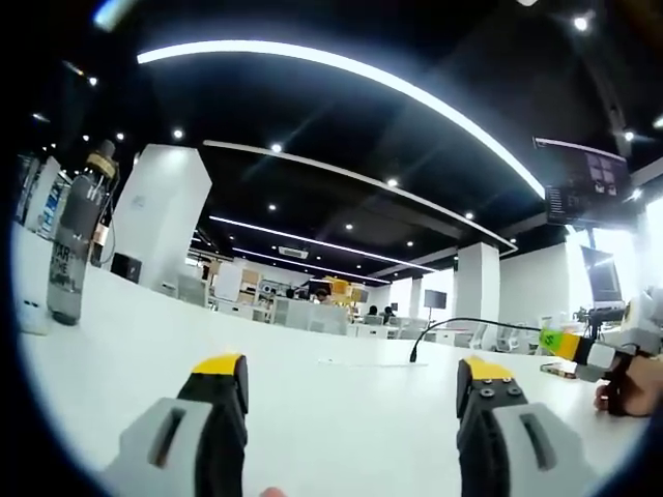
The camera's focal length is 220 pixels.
Point (215,329) from point (456,96), distance? Measure in m.
=> 2.63m.
If I'm looking through this camera, how far away is point (433,405)? Measure in m.
=> 0.23m.
How far is point (456,96) from where the picture was taken? Measure in m.
=> 1.62m.
Say the depth of point (412,150). Measure in m.
=> 2.60m.
From this vantage point, how far off is point (165,198)? Measure in m.
=> 1.93m.
How far is point (454,177) from me, looking through this camera? Measure in m.
=> 2.88m.
Give the 3D distance separating point (433,405) and point (165,198). Measure in m.
=> 3.07m.
